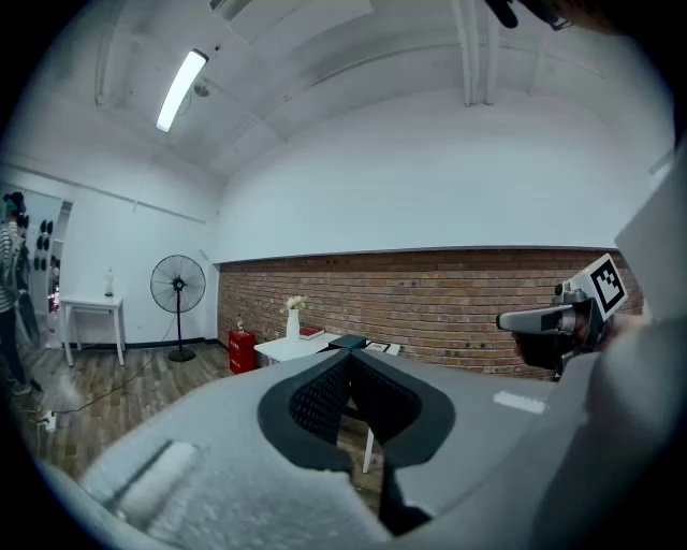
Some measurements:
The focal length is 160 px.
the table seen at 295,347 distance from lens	0.98 metres
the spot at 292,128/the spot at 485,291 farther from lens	The spot at 292,128
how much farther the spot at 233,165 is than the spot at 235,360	0.67 metres
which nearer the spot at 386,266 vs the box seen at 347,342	The box seen at 347,342
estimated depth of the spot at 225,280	2.35 metres
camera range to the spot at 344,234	1.23 metres
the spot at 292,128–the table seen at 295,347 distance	2.51 metres
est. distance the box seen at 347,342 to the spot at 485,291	0.97 metres
